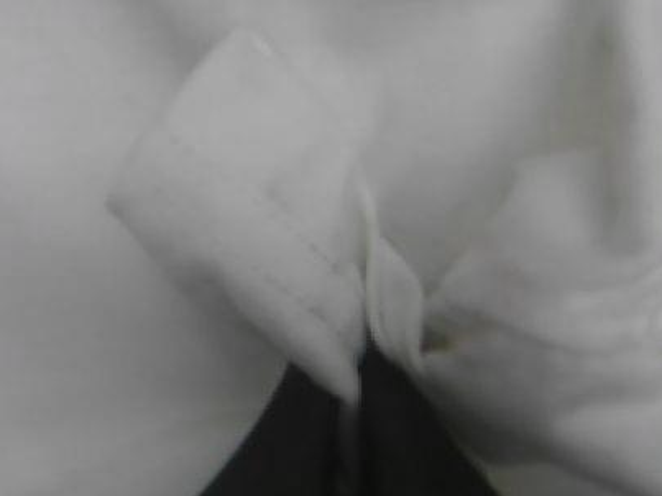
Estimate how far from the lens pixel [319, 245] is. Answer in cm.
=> 11.1
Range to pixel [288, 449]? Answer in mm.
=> 91
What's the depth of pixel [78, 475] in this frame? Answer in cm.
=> 14.0
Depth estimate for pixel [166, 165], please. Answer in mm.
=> 113
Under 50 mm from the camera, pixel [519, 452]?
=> No
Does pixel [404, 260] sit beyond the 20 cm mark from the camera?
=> No
